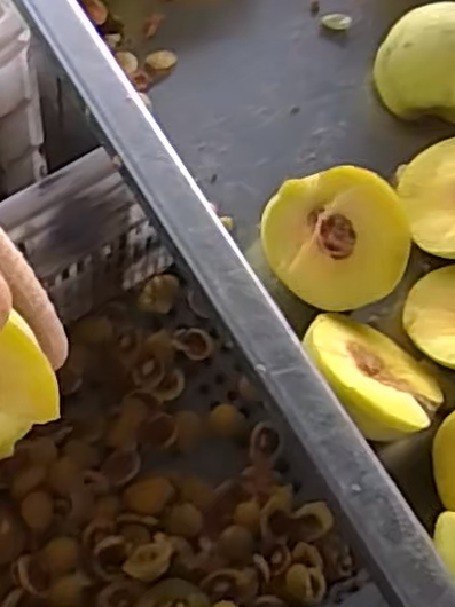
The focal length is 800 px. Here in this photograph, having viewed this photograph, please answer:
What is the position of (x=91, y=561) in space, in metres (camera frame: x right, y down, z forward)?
(-0.116, 0.216, 0.664)

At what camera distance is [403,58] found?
1.361ft

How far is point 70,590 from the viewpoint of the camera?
65.3cm

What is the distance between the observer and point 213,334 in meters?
0.778

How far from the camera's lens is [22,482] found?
0.681 m

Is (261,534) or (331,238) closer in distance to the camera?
(331,238)

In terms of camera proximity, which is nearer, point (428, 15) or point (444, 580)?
point (444, 580)

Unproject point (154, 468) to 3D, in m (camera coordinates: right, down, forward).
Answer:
(-0.067, 0.147, 0.713)

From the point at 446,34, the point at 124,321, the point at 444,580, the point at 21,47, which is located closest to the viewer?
the point at 444,580

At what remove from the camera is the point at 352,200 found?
1.176 ft

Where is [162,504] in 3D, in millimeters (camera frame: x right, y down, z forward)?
(-59, 175, 700)

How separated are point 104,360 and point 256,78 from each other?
0.385m

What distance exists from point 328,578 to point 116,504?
0.188m

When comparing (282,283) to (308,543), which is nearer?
(282,283)

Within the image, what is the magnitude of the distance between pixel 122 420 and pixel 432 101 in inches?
16.43

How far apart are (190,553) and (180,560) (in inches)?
0.68

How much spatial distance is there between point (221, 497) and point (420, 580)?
1.415 ft

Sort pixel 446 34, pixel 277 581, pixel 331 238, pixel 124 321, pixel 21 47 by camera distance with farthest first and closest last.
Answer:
pixel 124 321 > pixel 277 581 > pixel 21 47 > pixel 446 34 > pixel 331 238

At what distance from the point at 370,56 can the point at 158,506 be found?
424 mm

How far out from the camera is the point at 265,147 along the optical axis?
409 millimetres

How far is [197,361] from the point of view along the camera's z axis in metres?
0.768

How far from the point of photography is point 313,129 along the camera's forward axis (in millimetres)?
420

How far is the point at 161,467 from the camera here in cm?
71.5
